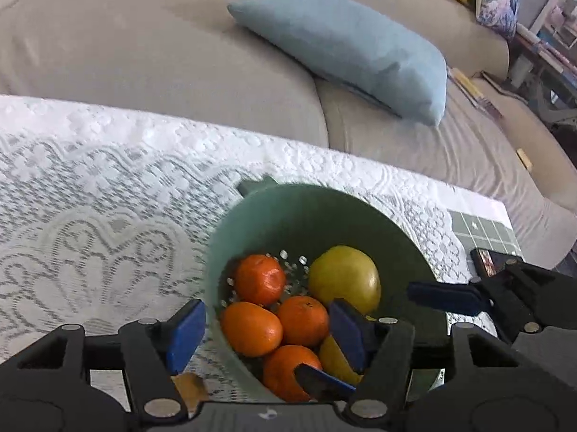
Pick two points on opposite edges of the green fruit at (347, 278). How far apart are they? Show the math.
Actual size: about 6.2 cm
Endpoints: (309, 269), (380, 286)
Apparent size = sqrt((380 - 309)^2 + (286 - 269)^2) = 73 px
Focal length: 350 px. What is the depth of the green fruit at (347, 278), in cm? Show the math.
Distance = focal length * actual size / apparent size = 350 * 6.2 / 73 = 29.7 cm
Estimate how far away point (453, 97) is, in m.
0.835
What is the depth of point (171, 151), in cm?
38.3
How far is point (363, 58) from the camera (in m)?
0.565
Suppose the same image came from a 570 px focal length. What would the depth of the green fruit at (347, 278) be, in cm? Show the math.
Distance = focal length * actual size / apparent size = 570 * 6.2 / 73 = 48.4 cm
